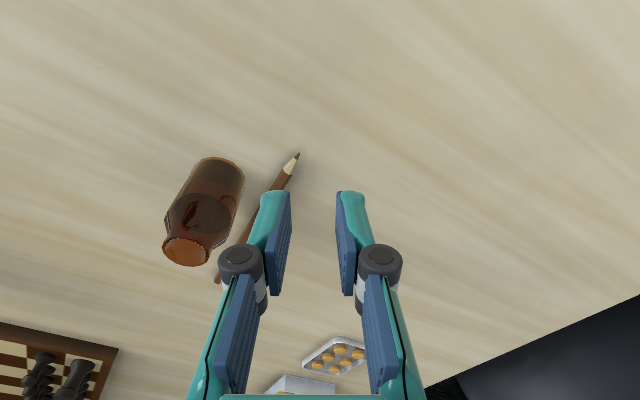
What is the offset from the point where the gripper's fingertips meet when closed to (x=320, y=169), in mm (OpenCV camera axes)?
(4, -34, 64)

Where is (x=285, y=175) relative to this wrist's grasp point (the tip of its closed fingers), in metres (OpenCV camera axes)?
(-0.019, -0.029, 0.059)

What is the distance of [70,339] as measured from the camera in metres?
0.352

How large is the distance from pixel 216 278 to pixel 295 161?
0.477 ft

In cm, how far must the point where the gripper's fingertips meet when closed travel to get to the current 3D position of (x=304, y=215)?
9.1

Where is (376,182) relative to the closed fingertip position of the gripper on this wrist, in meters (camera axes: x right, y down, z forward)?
(0.043, -0.026, 0.071)

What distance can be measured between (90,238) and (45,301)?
0.435 ft

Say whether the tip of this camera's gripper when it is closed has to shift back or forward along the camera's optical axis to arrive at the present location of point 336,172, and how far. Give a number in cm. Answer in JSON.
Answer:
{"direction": "forward", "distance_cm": 6.6}

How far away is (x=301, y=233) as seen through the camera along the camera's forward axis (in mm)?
239

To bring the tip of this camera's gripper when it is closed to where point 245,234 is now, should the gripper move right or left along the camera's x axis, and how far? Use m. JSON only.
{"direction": "left", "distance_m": 0.055}

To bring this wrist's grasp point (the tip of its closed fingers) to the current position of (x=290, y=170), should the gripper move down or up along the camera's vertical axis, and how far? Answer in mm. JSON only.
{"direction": "up", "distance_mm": 33}

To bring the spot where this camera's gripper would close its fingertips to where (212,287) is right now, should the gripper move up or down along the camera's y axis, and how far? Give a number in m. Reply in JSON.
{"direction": "down", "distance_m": 0.072}

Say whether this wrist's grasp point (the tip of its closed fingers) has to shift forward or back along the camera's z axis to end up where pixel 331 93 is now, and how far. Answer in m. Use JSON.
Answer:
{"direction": "forward", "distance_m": 0.032}

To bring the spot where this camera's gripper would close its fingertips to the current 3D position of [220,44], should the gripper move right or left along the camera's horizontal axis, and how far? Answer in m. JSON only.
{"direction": "left", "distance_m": 0.048}

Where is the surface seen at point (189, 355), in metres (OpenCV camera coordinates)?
(-0.169, 0.202, 0.384)

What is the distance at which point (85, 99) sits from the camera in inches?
6.71

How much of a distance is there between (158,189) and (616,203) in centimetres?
33.4

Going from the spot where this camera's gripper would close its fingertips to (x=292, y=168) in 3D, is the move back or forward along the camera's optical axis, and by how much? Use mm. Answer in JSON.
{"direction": "forward", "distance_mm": 56}

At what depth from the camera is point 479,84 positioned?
0.538ft

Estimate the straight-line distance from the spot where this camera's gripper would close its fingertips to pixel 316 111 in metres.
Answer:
0.076
